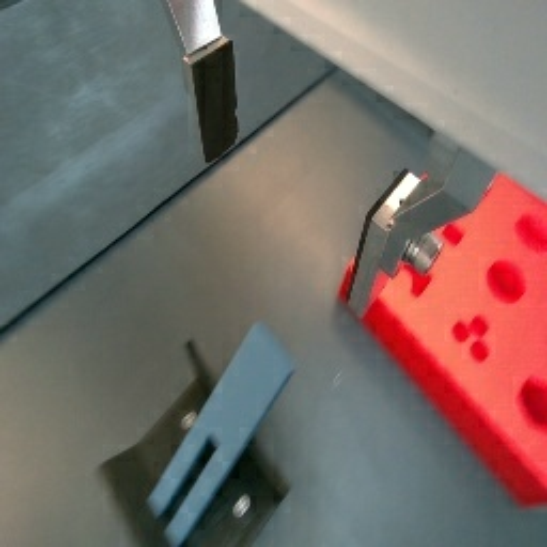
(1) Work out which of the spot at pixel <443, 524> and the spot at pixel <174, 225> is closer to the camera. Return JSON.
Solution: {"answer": "spot at pixel <443, 524>"}
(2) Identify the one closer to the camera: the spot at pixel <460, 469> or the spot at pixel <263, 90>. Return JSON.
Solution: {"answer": "spot at pixel <460, 469>"}
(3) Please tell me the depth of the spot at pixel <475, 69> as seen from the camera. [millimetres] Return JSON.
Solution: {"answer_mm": 59}
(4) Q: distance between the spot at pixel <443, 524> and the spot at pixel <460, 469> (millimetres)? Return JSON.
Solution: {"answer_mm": 44}
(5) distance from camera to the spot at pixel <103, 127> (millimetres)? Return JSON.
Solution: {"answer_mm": 383}
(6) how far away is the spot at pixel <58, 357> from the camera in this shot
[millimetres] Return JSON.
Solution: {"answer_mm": 347}
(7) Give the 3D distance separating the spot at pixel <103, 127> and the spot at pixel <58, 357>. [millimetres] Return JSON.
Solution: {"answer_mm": 199}
